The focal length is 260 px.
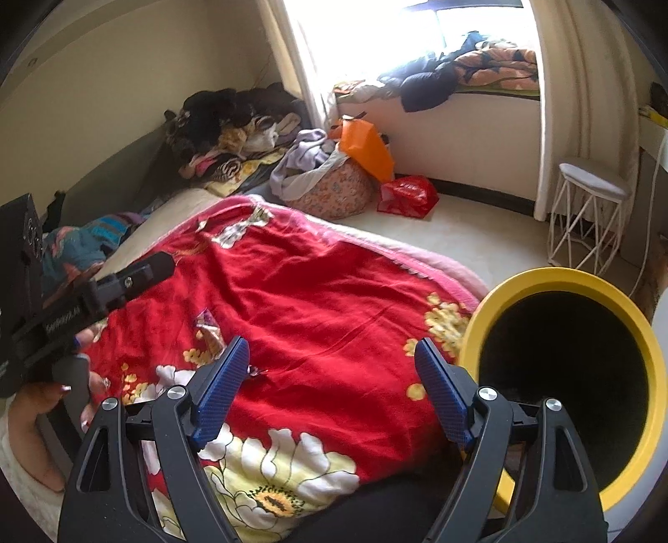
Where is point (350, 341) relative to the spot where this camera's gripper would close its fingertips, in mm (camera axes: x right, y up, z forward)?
(17, -31, 127)

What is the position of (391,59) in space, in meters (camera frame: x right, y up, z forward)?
(0.389, 1.420, 1.210)

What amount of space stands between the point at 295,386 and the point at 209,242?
1.272ft

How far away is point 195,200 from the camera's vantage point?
111.6 cm

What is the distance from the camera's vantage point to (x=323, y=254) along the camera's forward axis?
1.145 ft

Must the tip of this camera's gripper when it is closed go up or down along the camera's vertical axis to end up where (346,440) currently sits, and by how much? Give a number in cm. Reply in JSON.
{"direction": "down", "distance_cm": 9.9}

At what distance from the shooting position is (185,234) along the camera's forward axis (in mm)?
664

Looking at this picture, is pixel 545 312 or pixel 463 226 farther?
pixel 463 226

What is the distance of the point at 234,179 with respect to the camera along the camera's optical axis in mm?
1518

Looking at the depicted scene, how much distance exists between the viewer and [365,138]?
1.298 m

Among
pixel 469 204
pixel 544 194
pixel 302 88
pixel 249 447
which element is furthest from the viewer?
pixel 302 88

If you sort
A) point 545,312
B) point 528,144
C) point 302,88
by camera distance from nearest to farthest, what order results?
1. point 545,312
2. point 528,144
3. point 302,88

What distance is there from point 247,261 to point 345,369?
0.257m

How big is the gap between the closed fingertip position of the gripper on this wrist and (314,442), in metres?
0.114

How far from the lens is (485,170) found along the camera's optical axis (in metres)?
1.141

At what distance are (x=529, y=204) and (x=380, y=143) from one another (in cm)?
93.2

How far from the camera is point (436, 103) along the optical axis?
1.050 m

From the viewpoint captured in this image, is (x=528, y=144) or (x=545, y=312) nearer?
(x=545, y=312)

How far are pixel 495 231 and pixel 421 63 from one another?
1.003m

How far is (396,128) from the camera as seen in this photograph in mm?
1377

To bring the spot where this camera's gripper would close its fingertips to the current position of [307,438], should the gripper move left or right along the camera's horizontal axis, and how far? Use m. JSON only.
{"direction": "left", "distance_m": 0.021}

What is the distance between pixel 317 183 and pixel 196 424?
55.64 inches

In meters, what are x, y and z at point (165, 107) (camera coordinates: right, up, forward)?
(-1.497, 1.498, 1.561)

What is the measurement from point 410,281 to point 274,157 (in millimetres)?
1625

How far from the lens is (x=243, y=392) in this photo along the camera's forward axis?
228 millimetres

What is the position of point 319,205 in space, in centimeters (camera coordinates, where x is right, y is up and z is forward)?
(-7.4, 40.3, 144.8)

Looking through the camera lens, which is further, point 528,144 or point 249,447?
point 528,144
